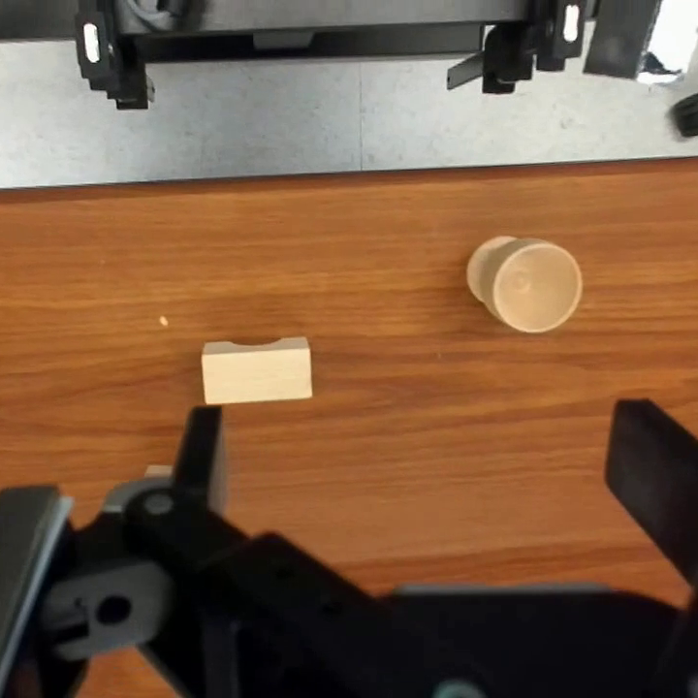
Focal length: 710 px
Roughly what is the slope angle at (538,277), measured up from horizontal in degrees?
1°

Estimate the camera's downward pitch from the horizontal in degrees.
74°

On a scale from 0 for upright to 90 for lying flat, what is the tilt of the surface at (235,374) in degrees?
88°

